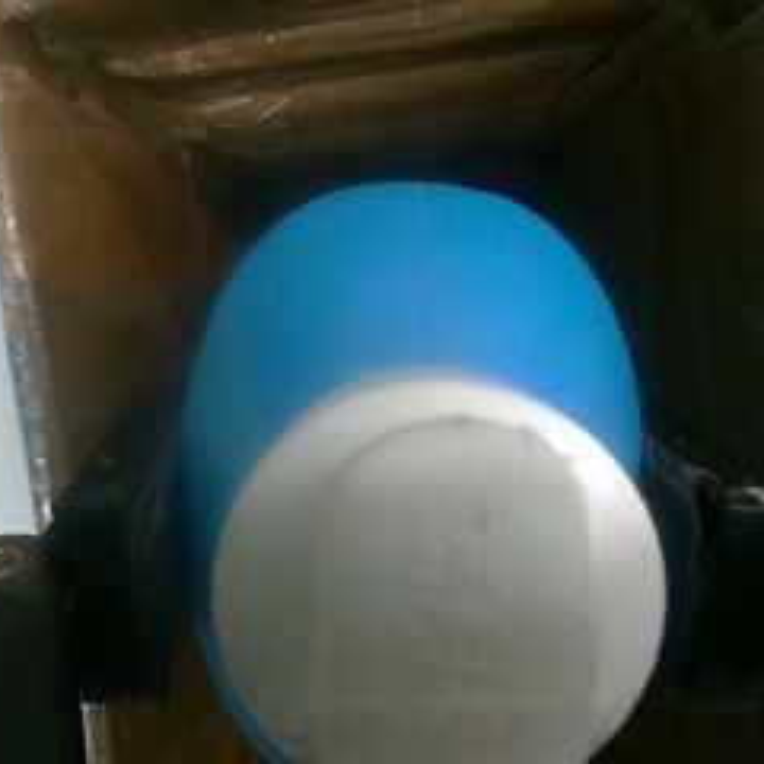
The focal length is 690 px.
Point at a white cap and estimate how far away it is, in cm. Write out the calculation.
Pixel: (440, 565)
Endpoints: (218, 568), (660, 568)
Apparent size = 660 - 218 = 442 px
True size ~ 4.0 cm
Distance = focal length * true size / apparent size = 690 * 4.0 / 442 = 6.2 cm
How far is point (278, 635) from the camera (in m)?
0.062
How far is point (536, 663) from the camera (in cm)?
6.0
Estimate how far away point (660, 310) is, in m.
0.110
